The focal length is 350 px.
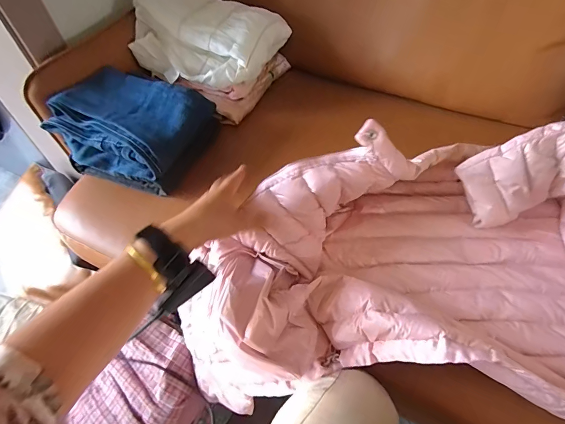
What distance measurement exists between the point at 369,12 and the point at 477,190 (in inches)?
16.74

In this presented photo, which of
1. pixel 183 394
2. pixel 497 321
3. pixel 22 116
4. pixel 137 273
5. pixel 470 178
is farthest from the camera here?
pixel 22 116

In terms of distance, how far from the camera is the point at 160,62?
71.4 cm

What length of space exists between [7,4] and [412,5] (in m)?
0.719

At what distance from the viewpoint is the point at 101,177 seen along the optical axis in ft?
2.106

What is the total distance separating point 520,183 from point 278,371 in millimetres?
414

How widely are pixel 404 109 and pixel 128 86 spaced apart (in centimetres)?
56.1

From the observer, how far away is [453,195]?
1.780 feet

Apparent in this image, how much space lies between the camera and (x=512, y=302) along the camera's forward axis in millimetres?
444

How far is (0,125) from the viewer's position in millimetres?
985

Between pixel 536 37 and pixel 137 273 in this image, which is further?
pixel 536 37

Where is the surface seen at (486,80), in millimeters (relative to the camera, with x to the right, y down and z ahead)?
(403, -260, 663)

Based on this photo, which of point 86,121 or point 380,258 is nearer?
point 380,258

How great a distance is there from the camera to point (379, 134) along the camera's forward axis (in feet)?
1.427

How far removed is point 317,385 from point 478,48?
66.5 cm

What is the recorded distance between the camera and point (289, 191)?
447 mm

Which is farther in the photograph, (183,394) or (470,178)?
(183,394)

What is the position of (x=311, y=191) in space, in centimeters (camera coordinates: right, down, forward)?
(3.8, -2.7, 44.9)

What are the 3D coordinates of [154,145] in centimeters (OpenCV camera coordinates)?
(-20.1, -10.5, 55.5)

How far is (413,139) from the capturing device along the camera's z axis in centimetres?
76.0

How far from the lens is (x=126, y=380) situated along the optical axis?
1.897 ft

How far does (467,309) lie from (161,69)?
69.9 cm

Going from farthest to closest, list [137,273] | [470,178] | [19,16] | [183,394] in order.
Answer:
1. [19,16]
2. [183,394]
3. [470,178]
4. [137,273]
